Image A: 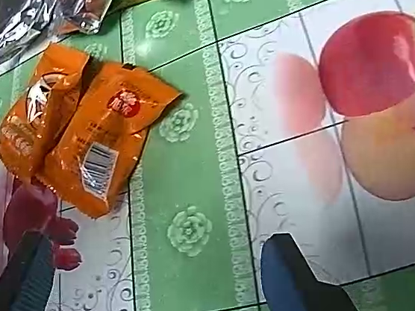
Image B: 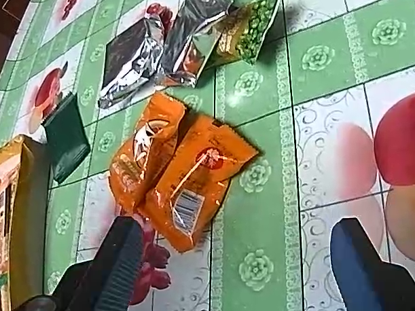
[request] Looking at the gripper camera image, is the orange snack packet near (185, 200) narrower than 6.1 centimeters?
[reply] Yes
